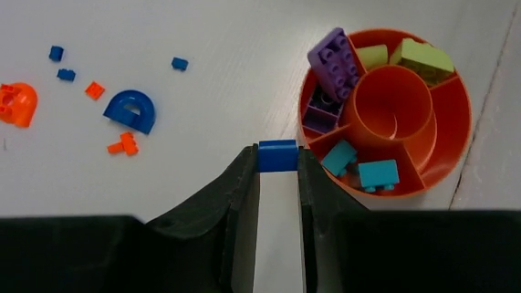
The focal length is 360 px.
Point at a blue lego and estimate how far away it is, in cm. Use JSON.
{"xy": [119, 111], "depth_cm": 37.8}
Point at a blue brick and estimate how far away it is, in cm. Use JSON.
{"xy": [343, 153], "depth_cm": 32.7}
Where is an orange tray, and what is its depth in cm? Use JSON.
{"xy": [402, 120], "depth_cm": 34.9}
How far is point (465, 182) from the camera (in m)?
0.378
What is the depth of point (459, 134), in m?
0.314
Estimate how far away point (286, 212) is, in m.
0.081
